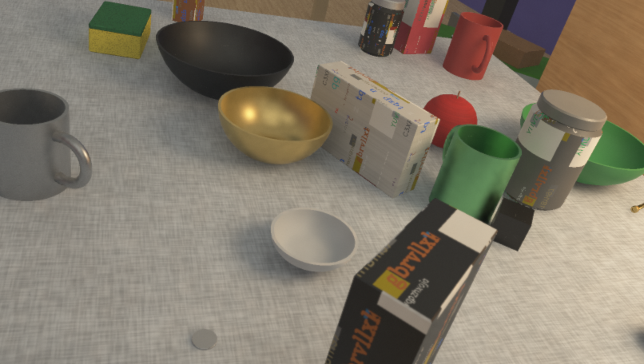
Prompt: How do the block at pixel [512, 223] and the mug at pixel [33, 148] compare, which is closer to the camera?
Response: the mug

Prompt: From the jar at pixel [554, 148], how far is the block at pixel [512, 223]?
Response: about 11.2 centimetres

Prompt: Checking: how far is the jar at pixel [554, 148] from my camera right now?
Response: about 63.0 centimetres

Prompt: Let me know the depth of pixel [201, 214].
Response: about 53.4 centimetres

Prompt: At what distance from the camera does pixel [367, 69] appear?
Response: about 94.8 centimetres

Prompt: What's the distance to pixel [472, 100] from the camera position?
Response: about 93.5 centimetres

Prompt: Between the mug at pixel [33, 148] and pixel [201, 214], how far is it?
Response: about 15.3 centimetres

